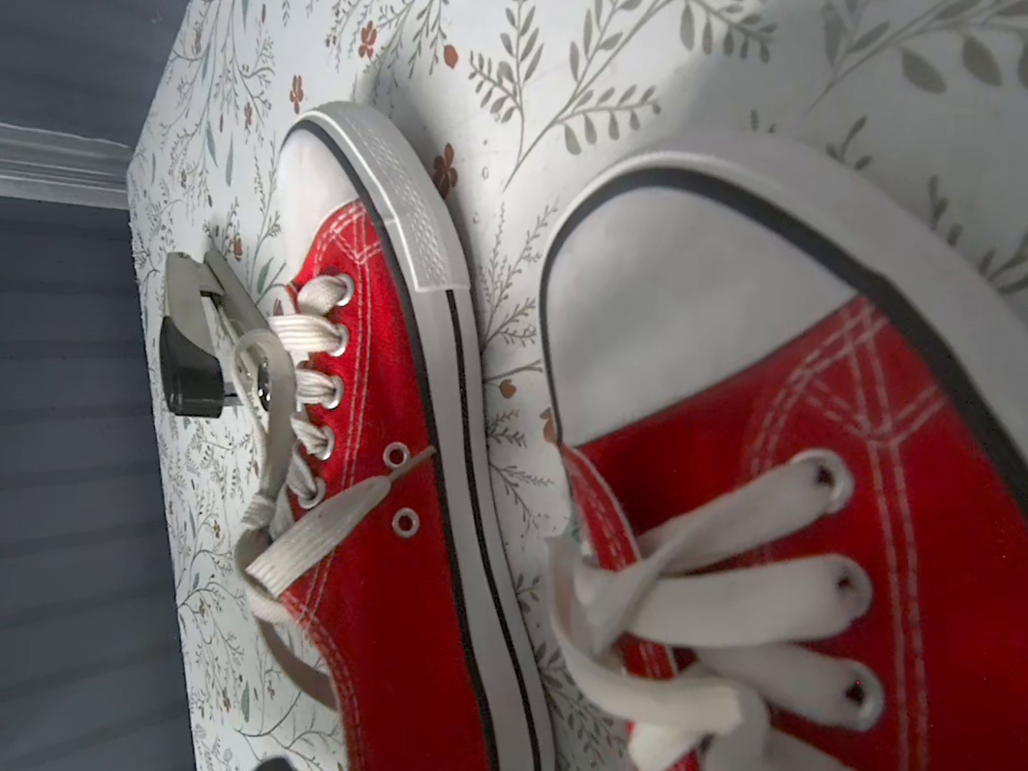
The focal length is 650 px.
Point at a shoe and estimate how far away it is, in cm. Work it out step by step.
Position in the image: (365, 551)
Endpoints: (236, 547), (488, 470)
Size in the image = sqrt((488 - 236)^2 + (547 - 470)^2) = 264 px
Actual size ≈ 8.3 cm
Distance from the camera = focal length * actual size / size in the image = 650 * 8.3 / 264 = 20.4 cm
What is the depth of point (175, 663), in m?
0.64
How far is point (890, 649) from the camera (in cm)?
10.3
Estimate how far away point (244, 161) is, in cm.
39.4
